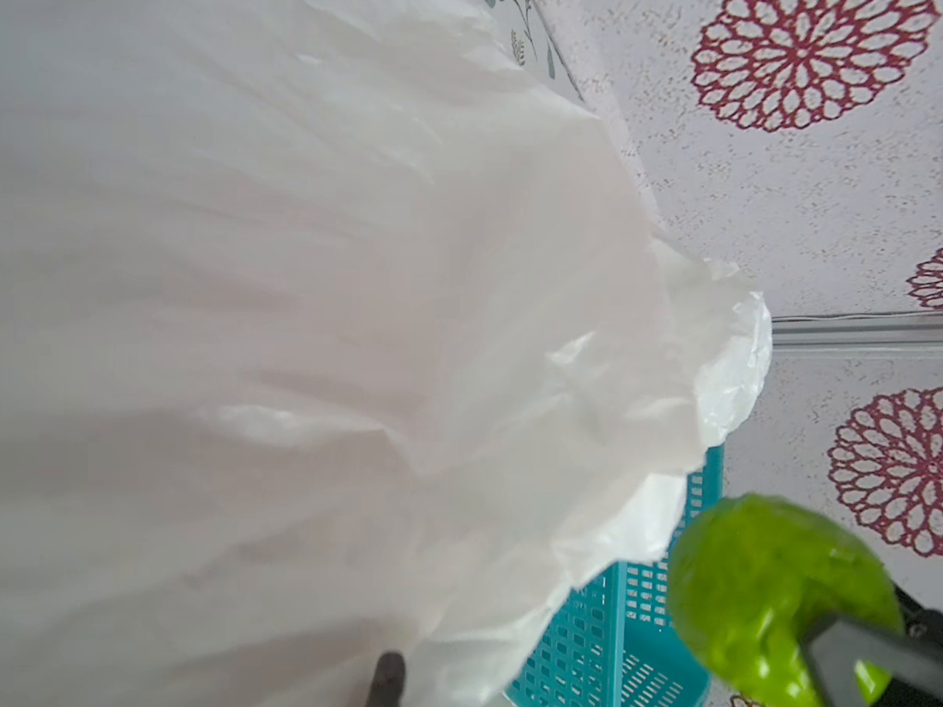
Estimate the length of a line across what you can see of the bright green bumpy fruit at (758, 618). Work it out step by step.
Real size ≈ 6.6 cm
Edges: (711, 670), (841, 527)
Apparent size = √((841 - 711)² + (670 - 527)²) = 193 px
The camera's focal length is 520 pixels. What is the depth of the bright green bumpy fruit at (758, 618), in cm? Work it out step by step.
Depth = focal length · real size / apparent size = 520 · 6.6 / 193 = 17.8 cm
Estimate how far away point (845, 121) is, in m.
0.49
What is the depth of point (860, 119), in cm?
48.3
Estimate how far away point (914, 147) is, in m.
0.49
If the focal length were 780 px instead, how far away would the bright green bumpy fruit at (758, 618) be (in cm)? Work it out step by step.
Depth = focal length · real size / apparent size = 780 · 6.6 / 193 = 26.7 cm
